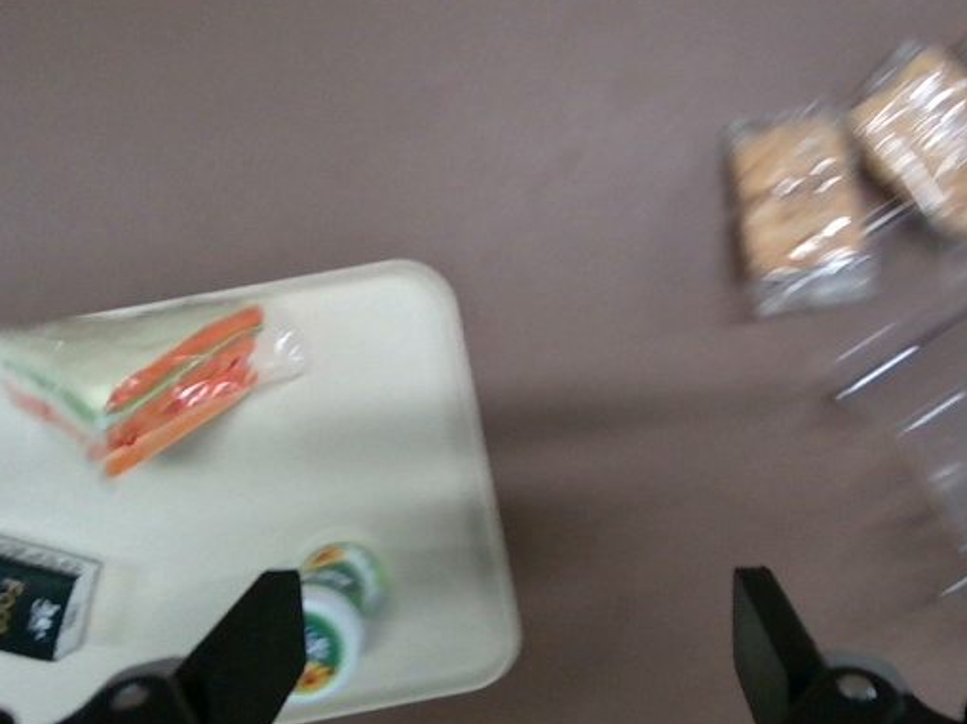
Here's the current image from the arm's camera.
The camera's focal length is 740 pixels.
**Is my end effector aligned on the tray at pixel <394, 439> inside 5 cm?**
no

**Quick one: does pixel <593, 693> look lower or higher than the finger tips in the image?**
lower

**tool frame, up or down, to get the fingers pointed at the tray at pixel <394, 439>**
down

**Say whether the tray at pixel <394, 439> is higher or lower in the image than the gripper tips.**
higher

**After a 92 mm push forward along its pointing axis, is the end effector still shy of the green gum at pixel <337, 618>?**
yes

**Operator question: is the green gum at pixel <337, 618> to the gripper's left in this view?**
yes

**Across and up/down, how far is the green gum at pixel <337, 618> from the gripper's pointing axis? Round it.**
left by 4 in; down by 5 in

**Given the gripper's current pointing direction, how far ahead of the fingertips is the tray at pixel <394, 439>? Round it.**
11 in

